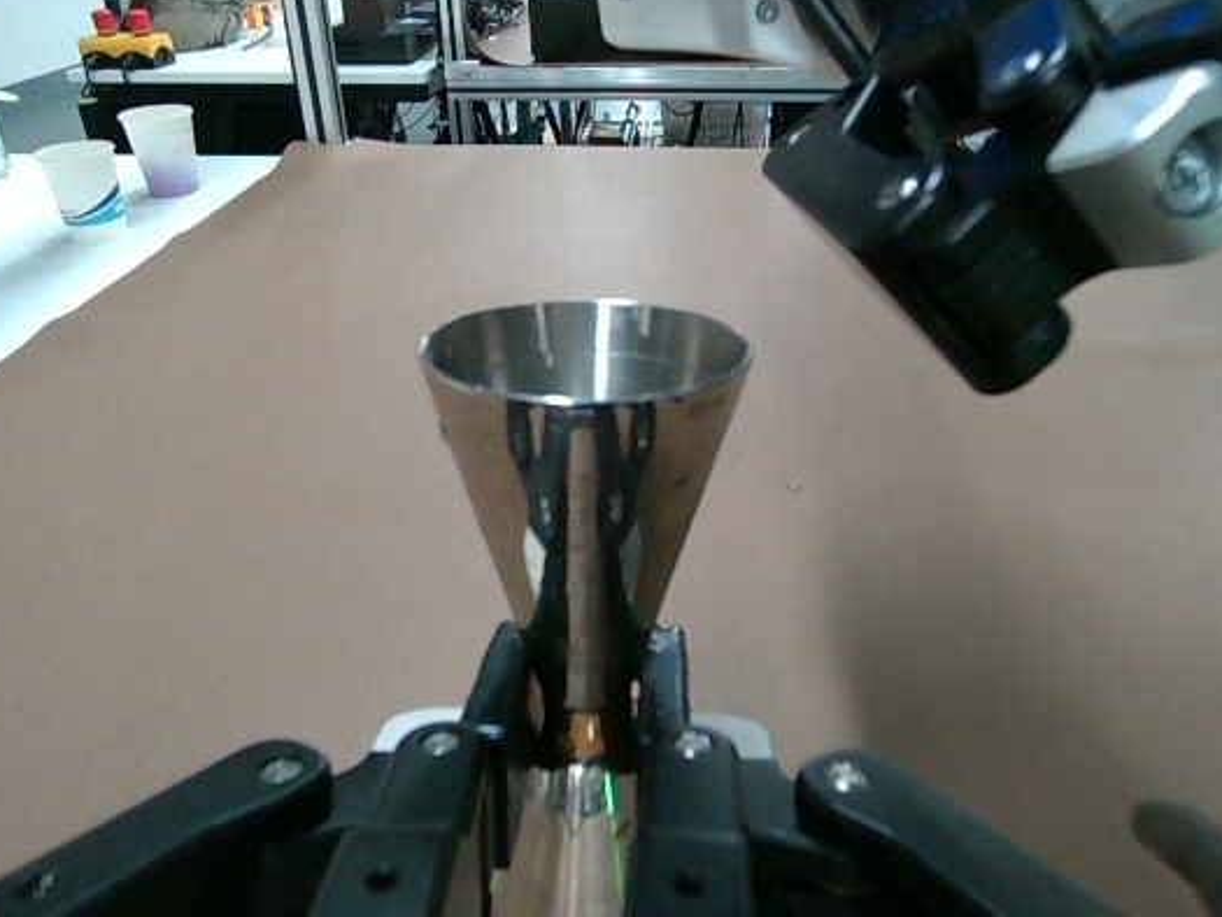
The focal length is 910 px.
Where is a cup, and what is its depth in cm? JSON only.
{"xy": [159, 131], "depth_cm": 97.5}
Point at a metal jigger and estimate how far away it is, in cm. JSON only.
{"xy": [583, 410], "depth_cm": 10.9}
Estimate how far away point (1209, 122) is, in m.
0.136
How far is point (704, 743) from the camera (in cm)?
11.9
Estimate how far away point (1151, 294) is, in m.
0.728
